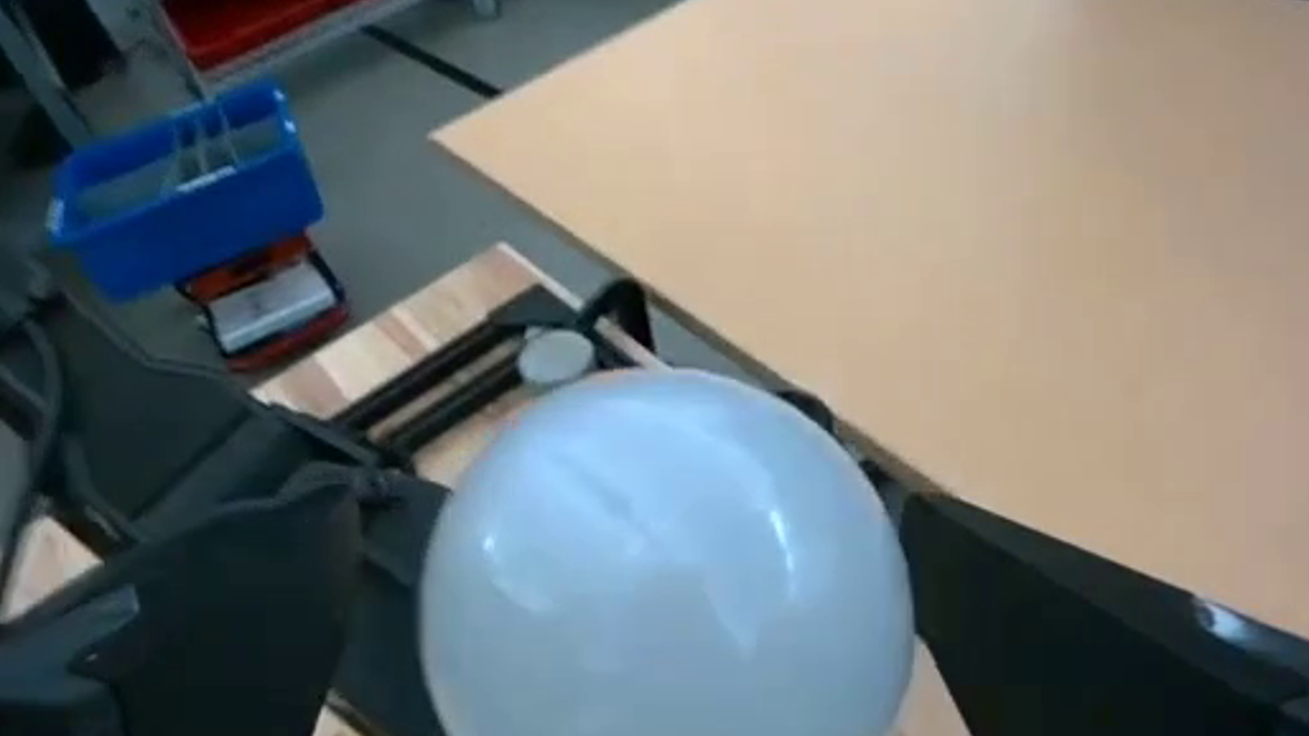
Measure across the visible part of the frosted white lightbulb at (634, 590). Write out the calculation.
Physical size: about 5.8 cm
Edge pixels: (421, 590), (910, 590)
Size in the image = 910 - 421 = 489 px
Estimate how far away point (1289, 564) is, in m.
0.460
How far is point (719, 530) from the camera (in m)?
0.089
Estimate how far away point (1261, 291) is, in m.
0.593
